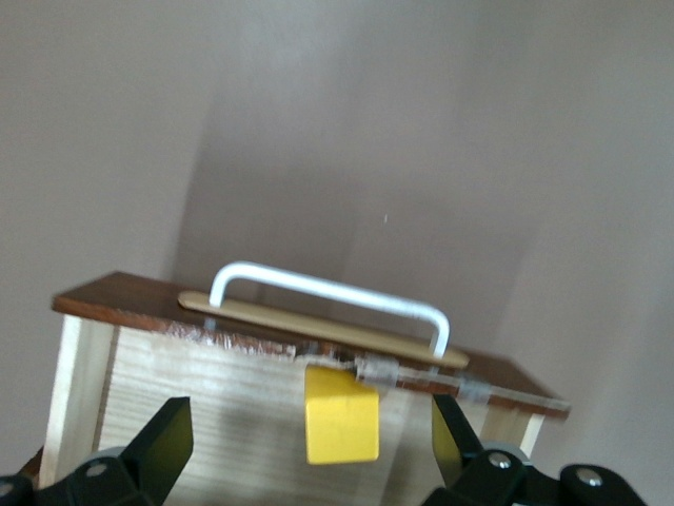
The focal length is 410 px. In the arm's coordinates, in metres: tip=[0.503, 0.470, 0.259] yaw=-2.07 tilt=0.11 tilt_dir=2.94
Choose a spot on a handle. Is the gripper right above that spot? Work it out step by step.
Handle: pixel (333, 290)
Spot straight below the gripper: (317, 257)
Offset right in the picture ≈ 0.012 m
Offset up in the picture ≈ 0.011 m, ignoring height (the point only appears below the landing spot because of the viewpoint)
Picture right, in the arm's axes = (cos(yaw), sin(yaw)) = (cos(-2.07), sin(-2.07)) = (-0.479, -0.878)
Picture up, in the arm's axes = (-sin(yaw), cos(yaw)) = (0.878, -0.479)
Move = offset right × picture right + offset up × picture up = 0.012 × (-0.479, -0.878) + 0.011 × (0.878, -0.479) = (0.004, -0.016) m
New position = tip + move = (0.503, 0.470) + (0.004, -0.016) = (0.507, 0.454) m
Distance to move = √(0.004² + (-0.016)²) = 0.016 m
Lined up (within 0.02 m)? 0.016 < 0.02, so yes
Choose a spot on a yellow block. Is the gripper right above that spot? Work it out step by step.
Yellow block: pixel (340, 406)
Spot straight below the gripper: (317, 257)
Offset right in the picture ≈ 0.015 m
Offset up in the picture ≈ -0.057 m
Picture right, in the arm's axes = (cos(yaw), sin(yaw)) = (cos(-2.07), sin(-2.07)) = (-0.479, -0.878)
Picture up, in the arm's axes = (-sin(yaw), cos(yaw)) = (0.878, -0.479)
Move = offset right × picture right + offset up × picture up = 0.015 × (-0.479, -0.878) + (-0.057) × (0.878, -0.479) = (-0.057, 0.014) m
New position = tip + move = (0.503, 0.470) + (-0.057, 0.014) = (0.446, 0.484) m
Distance to move = √((-0.057)² + 0.014²) = 0.059 m
Lined up (within 0.02 m)? 0.059 ≥ 0.02, so no
